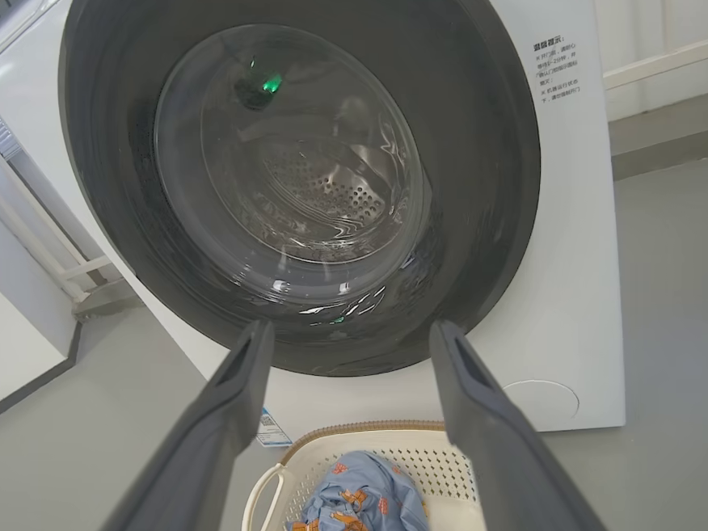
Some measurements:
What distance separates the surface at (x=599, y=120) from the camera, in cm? about 30.6 centimeters
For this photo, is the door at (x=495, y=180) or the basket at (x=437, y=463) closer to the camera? the door
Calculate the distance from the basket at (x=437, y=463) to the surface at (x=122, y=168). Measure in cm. about 49.2 centimeters
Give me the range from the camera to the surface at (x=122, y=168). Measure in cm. about 39.8 centimeters
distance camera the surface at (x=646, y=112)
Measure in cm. about 107.4 centimeters
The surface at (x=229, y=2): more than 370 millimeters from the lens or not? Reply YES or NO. NO
